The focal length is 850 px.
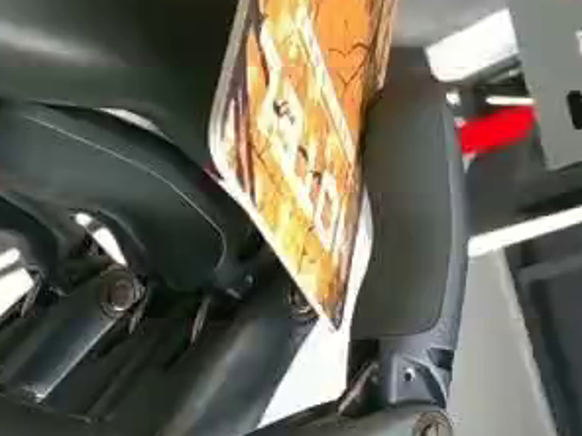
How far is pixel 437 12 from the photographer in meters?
3.397

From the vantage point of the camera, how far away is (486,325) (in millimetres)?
3664

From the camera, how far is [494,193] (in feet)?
3.601

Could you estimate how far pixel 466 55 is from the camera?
384.3cm

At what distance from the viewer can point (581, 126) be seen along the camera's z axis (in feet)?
3.235
